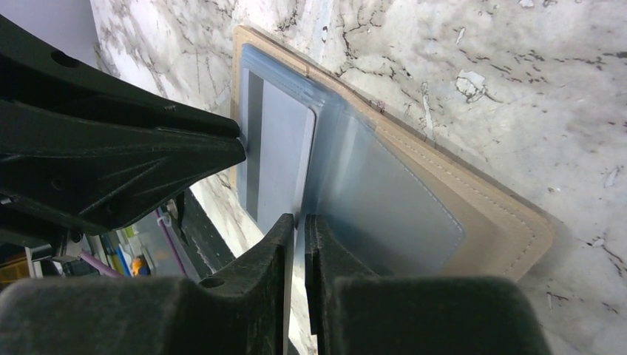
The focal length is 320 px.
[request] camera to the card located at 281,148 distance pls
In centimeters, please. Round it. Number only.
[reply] 15
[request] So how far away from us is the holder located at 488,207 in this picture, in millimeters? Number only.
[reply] 90
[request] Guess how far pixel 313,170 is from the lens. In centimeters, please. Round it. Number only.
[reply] 14
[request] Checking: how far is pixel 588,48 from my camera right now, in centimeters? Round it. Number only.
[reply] 7
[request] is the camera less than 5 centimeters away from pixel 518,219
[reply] no
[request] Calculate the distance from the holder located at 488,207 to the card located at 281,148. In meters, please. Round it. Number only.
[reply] 0.09
